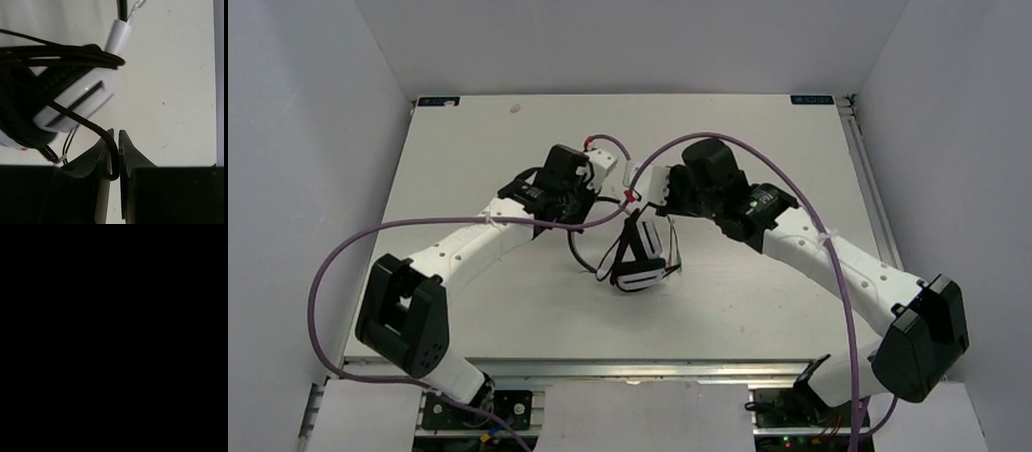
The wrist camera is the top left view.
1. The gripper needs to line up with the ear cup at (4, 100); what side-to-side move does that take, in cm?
The left/right gap between the gripper fingers and the ear cup at (4, 100) measures 9.8cm left.
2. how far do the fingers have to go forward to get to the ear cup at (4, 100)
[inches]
For the fingertips to be even with the ear cup at (4, 100), the arm must advance 1.1in.
